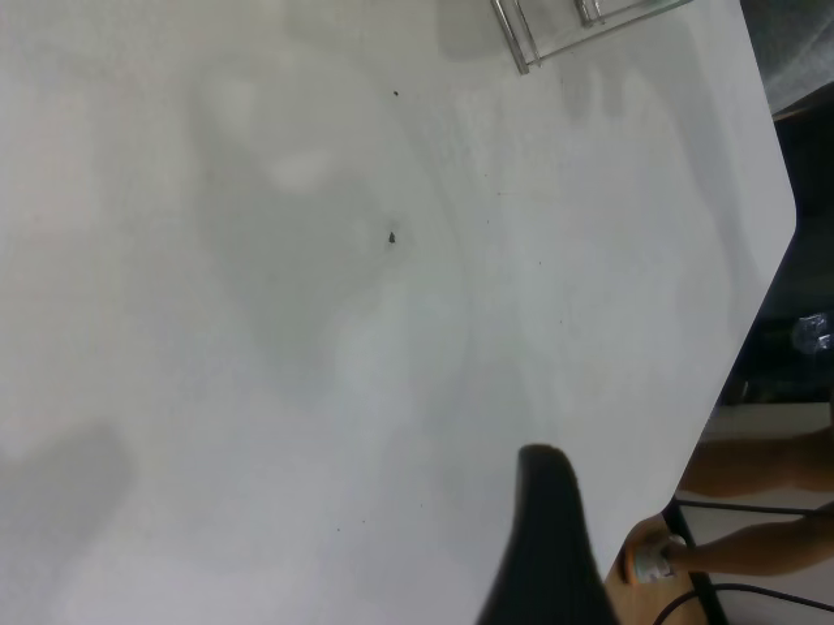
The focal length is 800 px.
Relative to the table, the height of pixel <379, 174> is 0 mm.
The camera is 235 mm above the table.
